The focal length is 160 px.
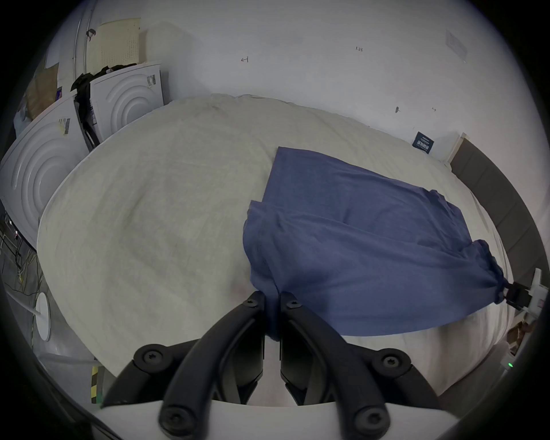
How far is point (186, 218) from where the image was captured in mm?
204

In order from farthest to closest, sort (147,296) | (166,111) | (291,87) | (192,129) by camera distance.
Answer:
(291,87) → (166,111) → (192,129) → (147,296)

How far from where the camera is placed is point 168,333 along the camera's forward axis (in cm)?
11.7

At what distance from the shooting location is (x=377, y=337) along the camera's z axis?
0.13 meters

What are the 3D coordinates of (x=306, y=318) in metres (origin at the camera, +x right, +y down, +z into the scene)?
(0.016, 0.049, 0.071)

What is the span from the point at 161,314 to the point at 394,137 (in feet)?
4.04

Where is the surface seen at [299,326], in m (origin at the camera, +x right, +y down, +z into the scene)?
(0.011, 0.049, 0.066)

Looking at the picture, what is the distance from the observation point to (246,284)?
6.46 inches

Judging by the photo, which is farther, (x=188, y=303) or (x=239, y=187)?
(x=239, y=187)

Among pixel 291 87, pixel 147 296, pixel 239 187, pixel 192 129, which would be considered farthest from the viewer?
pixel 291 87

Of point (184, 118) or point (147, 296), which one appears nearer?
point (147, 296)

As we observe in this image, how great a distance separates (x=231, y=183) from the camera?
254 millimetres

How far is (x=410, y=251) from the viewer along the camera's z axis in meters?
0.19

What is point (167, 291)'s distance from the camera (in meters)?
0.14

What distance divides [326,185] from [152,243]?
273 millimetres

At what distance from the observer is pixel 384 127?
0.78 m

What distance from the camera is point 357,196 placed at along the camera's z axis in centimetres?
24.9

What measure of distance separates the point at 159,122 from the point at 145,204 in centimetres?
47.1

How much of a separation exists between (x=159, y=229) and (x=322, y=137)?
46.6 centimetres

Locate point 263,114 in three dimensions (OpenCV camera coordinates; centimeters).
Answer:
(-4.2, -38.7, 51.1)

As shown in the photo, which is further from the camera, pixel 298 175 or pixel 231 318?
pixel 298 175

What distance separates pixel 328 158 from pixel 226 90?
3.236 feet

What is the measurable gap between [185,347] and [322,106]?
43.54 inches
